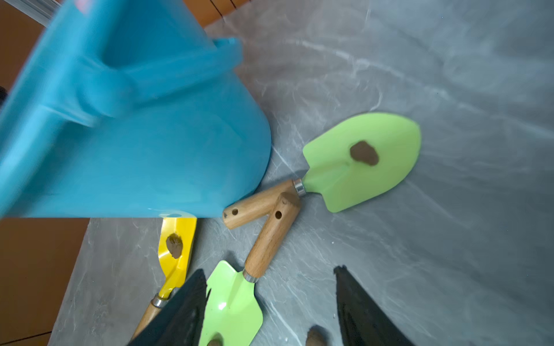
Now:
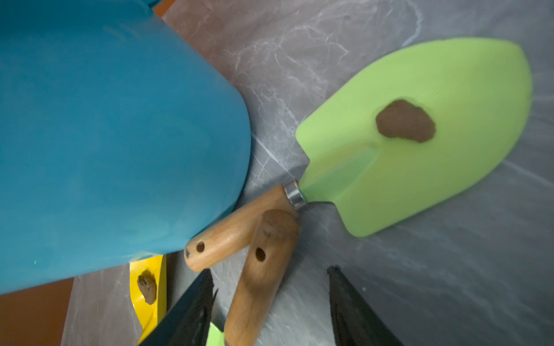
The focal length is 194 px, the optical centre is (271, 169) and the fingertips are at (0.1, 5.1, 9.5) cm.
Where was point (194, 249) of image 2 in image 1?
[230, 213]
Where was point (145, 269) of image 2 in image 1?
[172, 232]
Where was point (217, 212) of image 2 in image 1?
[242, 194]
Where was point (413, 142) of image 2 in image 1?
[367, 165]
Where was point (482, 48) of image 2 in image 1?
[404, 123]
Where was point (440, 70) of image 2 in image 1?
[384, 128]
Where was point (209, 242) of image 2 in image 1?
[241, 209]
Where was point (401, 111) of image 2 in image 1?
[363, 147]
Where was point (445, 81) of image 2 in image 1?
[385, 134]
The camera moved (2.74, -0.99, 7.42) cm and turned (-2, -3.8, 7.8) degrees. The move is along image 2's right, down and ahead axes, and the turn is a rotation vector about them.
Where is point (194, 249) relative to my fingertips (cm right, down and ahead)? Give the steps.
Same point in image 1: (230, 213)
Lens distortion: small
Corrected for the turn = (230, 213) rotated by (2, 3.8, -7.8) degrees = (249, 210)
Disparity in x = 249 - 194 = 55 px
Pixels from centre = 249 - 271 = -22 px
Depth = (focal length · move right - pixels from centre · move ahead) / disparity = (194 · 2.74 - (-22) · 7.42) / 55 = (531.56 - (-163.24)) / 55 = 694.8 / 55 = 12.6 cm
Right of the camera ≈ -5.0 cm
Down from the camera ≈ 4.9 cm
From the fingertips = (right, down, depth) - fingertips = (-5.0, 4.9, 12.6) - (0.1, 5.1, 9.5) = (-5.1, -0.2, 3.1) cm
Between the fingers? no
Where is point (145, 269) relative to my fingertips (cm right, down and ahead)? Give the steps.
Same point in image 1: (172, 232)
Lens distortion: small
Corrected for the turn = (172, 232) rotated by (2, 3.8, -7.8) degrees = (197, 234)
Disparity in x = 197 - 145 = 52 px
Pixels from centre = 197 - 271 = -74 px
Depth = (focal length · move right - pixels from centre · move ahead) / disparity = (194 · 2.74 - (-74) · 7.42) / 52 = (531.56 - (-549.08)) / 52 = 1080.64 / 52 = 20.8 cm
Right of the camera ≈ -13.5 cm
Down from the camera ≈ 10.1 cm
From the fingertips = (right, down, depth) - fingertips = (-13.5, 10.1, 20.8) - (0.1, 5.1, 9.5) = (-13.6, 5.0, 11.3) cm
Between the fingers? no
